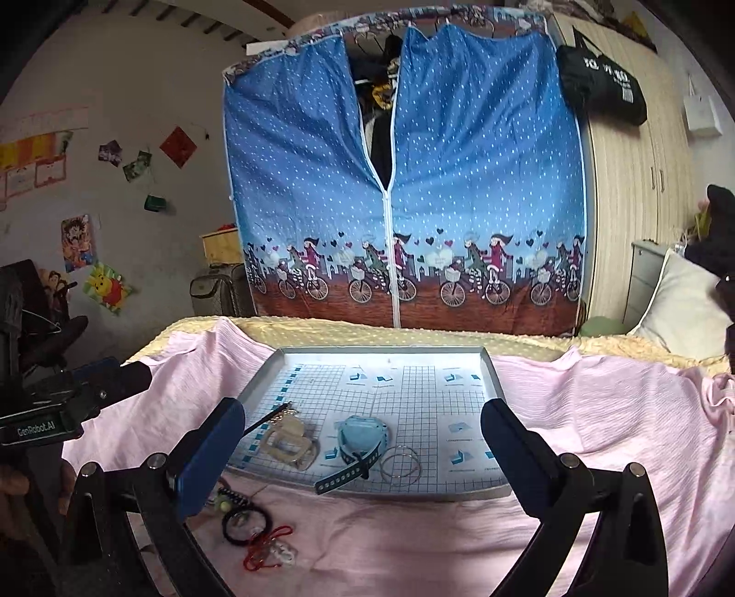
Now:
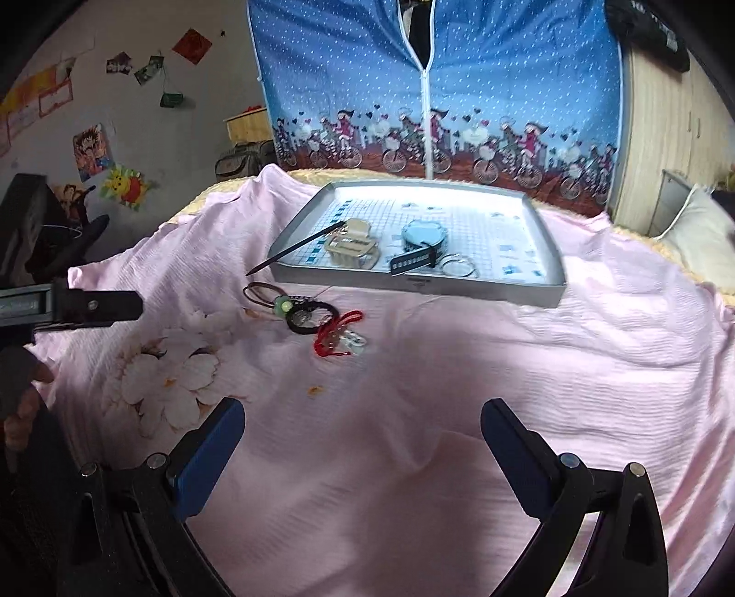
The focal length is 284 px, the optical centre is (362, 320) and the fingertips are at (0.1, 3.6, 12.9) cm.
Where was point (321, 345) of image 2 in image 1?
[252, 558]
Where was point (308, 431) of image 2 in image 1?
out of view
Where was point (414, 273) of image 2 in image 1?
[344, 490]
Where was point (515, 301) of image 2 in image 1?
[459, 501]
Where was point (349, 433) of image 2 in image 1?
out of view
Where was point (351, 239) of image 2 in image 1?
[286, 440]
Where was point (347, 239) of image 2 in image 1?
[283, 441]
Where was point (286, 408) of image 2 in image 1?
out of view
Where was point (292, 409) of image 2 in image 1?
out of view
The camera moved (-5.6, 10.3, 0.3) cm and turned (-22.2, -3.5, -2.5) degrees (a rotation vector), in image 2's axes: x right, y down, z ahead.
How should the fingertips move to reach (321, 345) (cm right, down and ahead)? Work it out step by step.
Match in image 1: (252, 558)
Lens distortion: too large to triangulate
Depth ≈ 22.8 cm
Right of the camera = (x − centre x) × depth / focal length = (321 − 362) × 22.8 / 284 = -3.3 cm
Down from the camera = (y − centre y) × depth / focal length = (345 − 320) × 22.8 / 284 = 2.0 cm
Offset = (right, down, depth) − fingertips = (-3.3, 2.0, 22.8) − (0.1, 3.6, 12.9) = (-3.4, -1.6, 9.9) cm
Between the fingers? no
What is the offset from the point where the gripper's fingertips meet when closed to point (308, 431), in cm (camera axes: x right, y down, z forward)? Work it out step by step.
Match in image 1: out of view, so can't triangulate
Depth ≈ 16.6 cm
Right of the camera ≈ -3.4 cm
Down from the camera ≈ 7.0 cm
Offset = (right, down, depth) − fingertips = (-3.4, 7.0, 16.6) − (0.1, 3.6, 12.9) = (-3.5, 3.4, 3.7) cm
Between the fingers? no
